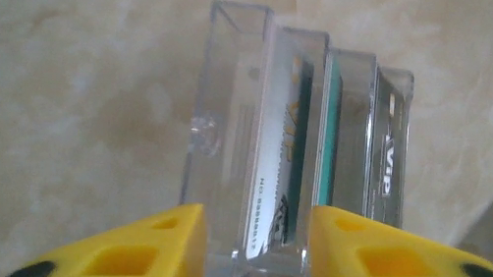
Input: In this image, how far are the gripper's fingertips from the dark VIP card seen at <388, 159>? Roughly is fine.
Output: about 11cm
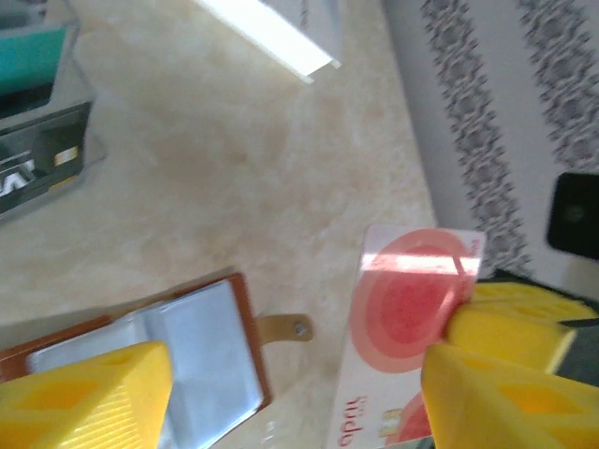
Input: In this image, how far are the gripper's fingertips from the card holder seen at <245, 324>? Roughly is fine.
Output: about 19cm
